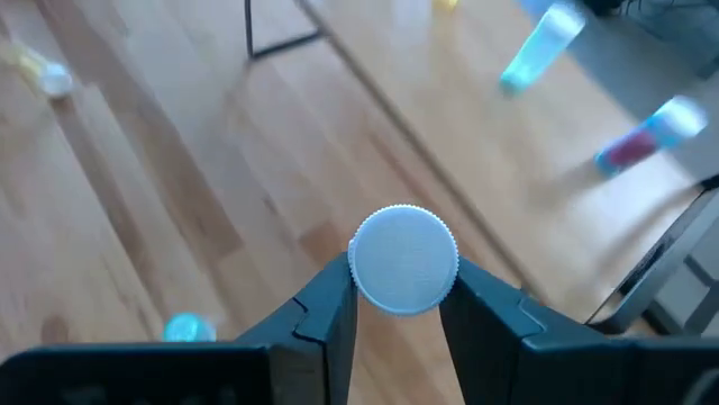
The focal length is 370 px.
Suppose a lens blur is added that grows stronger with distance from the camera. Which of the bottle at column 677, row 122 or the white cap at column 402, row 254 would be more blurred?
the bottle
If this camera image were flipped horizontally twice, which side of the bottle at column 677, row 122 would the white cap at column 402, row 254 be on: left or right?
left
Would sliding the bottle at column 677, row 122 leftward in the image start closing the horizontal gap to the white cap at column 402, row 254?
yes
